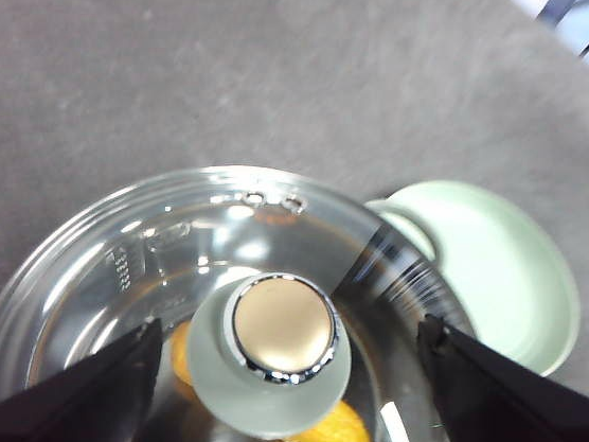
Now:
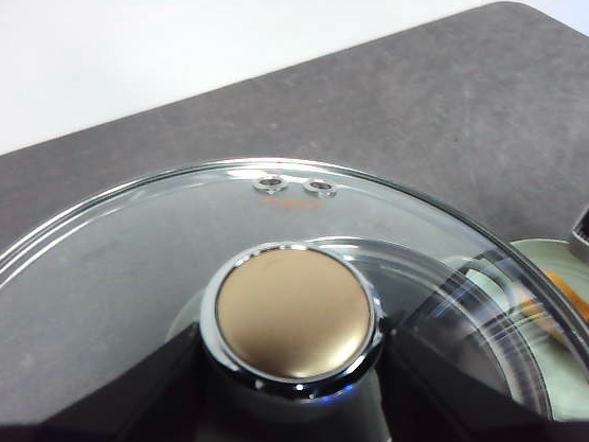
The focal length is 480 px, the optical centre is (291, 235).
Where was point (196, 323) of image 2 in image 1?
moved
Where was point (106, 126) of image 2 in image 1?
out of view
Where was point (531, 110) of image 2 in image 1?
[434, 43]
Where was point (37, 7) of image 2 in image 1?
out of view
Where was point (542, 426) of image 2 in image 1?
on the gripper
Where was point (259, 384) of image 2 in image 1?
moved
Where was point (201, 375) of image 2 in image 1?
on the gripper
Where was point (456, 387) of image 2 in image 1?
on the gripper
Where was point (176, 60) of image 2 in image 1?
out of view
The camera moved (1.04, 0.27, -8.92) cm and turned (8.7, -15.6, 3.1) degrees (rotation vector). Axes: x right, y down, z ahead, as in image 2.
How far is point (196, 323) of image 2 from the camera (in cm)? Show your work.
In image 1: it moved, so can't triangulate
Estimated depth ≈ 12.2 cm
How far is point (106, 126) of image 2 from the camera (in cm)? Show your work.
In image 1: out of view, so can't triangulate
Estimated depth ≈ 72.9 cm
